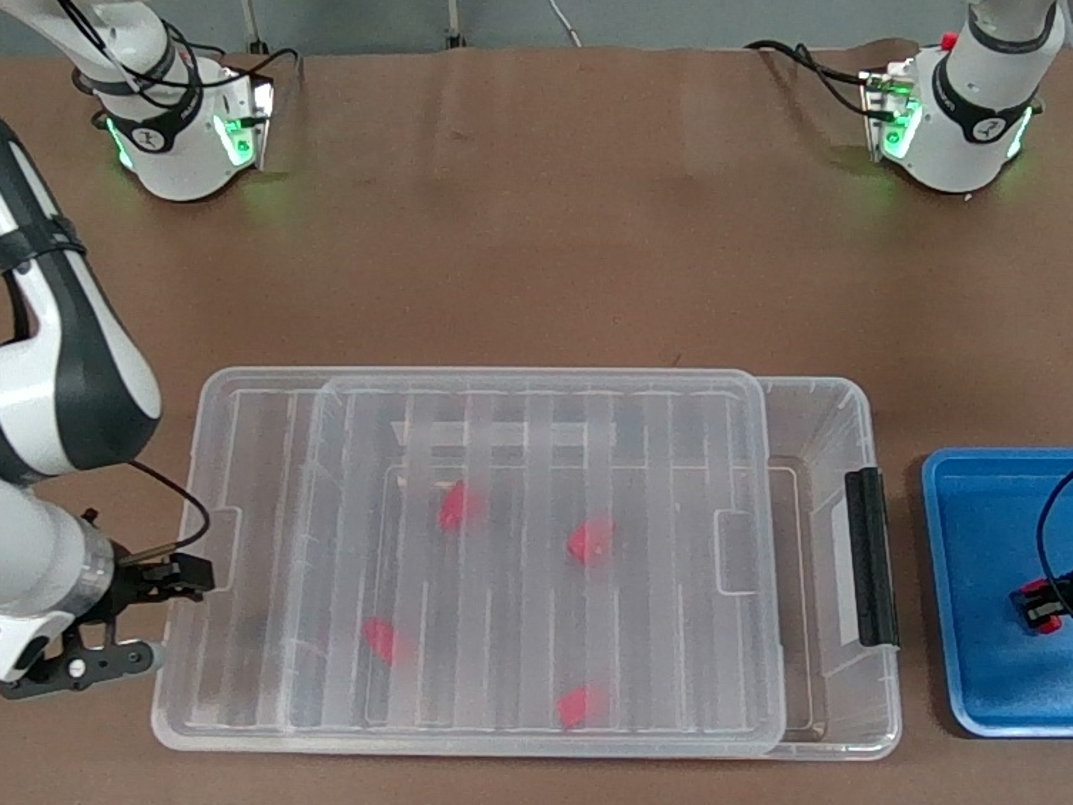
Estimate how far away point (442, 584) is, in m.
0.913
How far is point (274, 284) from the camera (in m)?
1.253
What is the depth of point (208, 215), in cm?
129.3
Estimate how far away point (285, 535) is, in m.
0.932
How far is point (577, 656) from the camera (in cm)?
88.1
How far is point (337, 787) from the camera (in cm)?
102.7
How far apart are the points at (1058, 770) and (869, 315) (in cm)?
58.3
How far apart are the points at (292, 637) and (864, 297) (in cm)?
83.2
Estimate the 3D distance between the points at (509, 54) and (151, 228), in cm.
56.6
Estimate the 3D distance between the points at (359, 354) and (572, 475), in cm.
41.4
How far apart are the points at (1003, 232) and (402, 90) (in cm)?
86.3
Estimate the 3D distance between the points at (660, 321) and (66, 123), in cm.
90.4
